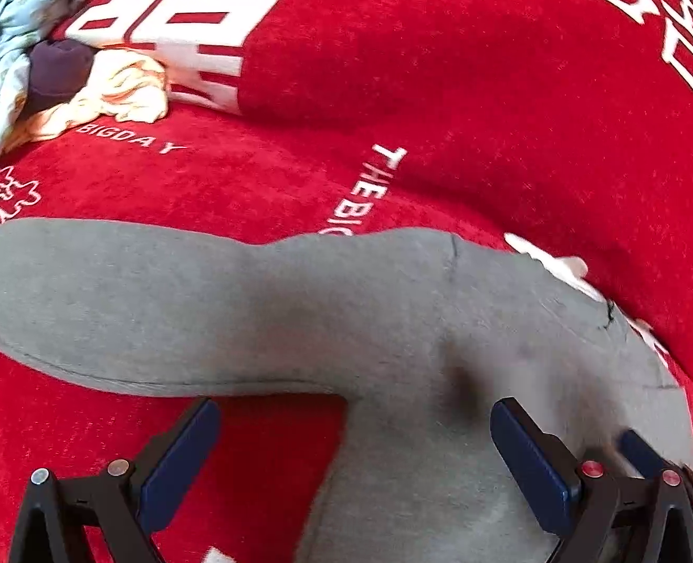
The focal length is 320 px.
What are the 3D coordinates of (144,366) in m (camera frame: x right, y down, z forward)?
(-0.098, 0.039, 0.131)

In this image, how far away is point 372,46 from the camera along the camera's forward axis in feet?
0.768

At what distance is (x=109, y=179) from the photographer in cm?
20.4

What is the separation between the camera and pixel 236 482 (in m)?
0.113

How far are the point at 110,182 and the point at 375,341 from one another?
0.784 ft

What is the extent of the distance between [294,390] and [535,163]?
280mm

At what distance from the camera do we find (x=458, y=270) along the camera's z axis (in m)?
0.241

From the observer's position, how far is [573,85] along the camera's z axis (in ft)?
0.675

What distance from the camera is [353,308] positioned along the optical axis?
7.41 inches

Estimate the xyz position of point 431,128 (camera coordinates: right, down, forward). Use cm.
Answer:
(8.1, -14.8, 27.9)

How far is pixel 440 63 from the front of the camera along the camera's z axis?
0.234m

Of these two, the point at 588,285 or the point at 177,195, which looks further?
the point at 588,285

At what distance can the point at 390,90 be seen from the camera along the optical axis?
10.39 inches

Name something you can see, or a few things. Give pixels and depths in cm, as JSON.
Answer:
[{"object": "red sofa cover", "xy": [455, 104], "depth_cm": 25.8}, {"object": "grey sweatshirt", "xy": [256, 309], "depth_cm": 17.0}]

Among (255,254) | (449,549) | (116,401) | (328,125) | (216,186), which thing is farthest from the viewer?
(328,125)

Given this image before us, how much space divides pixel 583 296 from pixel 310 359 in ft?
1.044

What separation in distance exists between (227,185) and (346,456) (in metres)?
0.226

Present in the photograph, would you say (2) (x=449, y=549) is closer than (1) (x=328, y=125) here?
Yes
